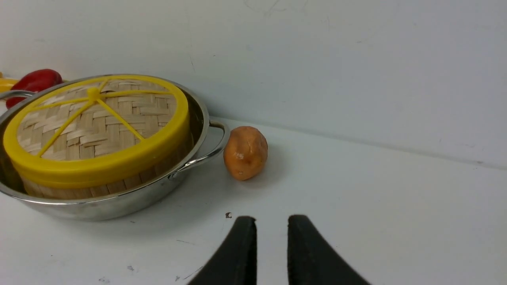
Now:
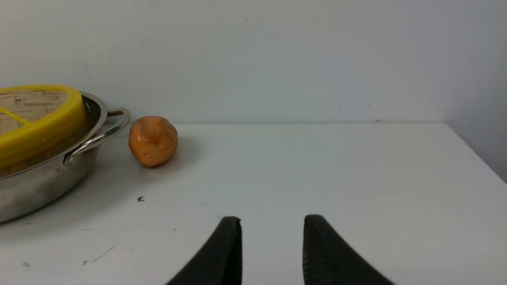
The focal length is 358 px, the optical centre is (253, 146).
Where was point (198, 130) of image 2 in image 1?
[286, 136]
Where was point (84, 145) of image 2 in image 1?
[188, 163]
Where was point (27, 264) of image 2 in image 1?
[132, 268]
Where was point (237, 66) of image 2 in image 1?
[339, 81]
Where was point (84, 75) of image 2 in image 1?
[189, 64]
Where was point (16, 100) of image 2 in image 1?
[132, 108]
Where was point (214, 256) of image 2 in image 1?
on the gripper
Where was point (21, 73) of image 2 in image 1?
[133, 53]
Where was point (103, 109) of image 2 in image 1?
[205, 118]
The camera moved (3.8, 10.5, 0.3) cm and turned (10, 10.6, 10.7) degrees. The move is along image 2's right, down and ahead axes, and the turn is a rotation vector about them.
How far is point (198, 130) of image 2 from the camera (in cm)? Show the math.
Same point in image 1: (286, 136)
Lens distortion: small
With the camera's turn undone = (286, 136) rotated by (-10, -10.6, -10.7) degrees = (223, 199)
Parallax in y = 199 - 130 = 69 px
Pixels from centre = 199 - 146 = 53 px
Depth = (focal length * move down - pixels from centre * move ahead) / parallax = (358 * 10.5 - 53 * 0.3) / 69 = (3759 - 15.9) / 69 = 3743.1 / 69 = 54.2 cm
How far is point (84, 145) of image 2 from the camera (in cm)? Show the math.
Same point in image 1: (188, 163)
Lens distortion: small
With the camera's turn undone = (188, 163) rotated by (-10, -10.6, -10.7) degrees = (125, 249)
Parallax in y = 249 - 145 = 104 px
Pixels from centre = 249 - 146 = 103 px
Depth = (focal length * move down - pixels from centre * move ahead) / parallax = (358 * 10.5 - 103 * 0.3) / 104 = (3759 - 30.9) / 104 = 3728.1 / 104 = 35.8 cm
